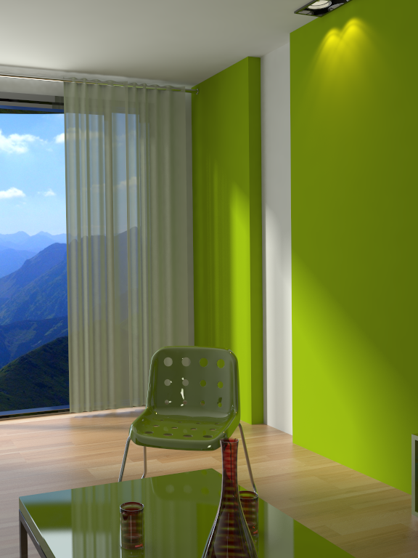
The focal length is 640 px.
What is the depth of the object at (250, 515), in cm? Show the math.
Opposite edges: (251, 491), (251, 535)
True size: about 13.9 cm
Size in the image = 535 - 491 = 44 px
Distance from the camera = focal length * true size / size in the image = 640 * 13.9 / 44 = 202.2 cm
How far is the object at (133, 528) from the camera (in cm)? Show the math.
Opposite edges: (132, 501), (132, 549)
True size: about 14.7 cm
Size in the image = 549 - 501 = 48 px
Distance from the camera = focal length * true size / size in the image = 640 * 14.7 / 48 = 196.0 cm
